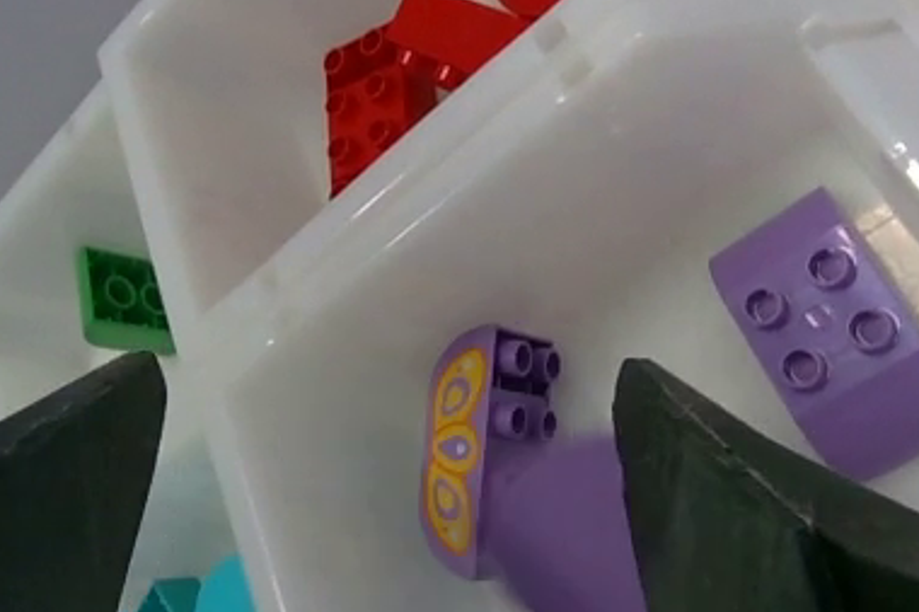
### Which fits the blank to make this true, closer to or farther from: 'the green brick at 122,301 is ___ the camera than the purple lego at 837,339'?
Farther from

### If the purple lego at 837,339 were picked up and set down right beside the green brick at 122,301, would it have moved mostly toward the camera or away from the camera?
Away from the camera

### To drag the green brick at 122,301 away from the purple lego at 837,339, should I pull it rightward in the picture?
No

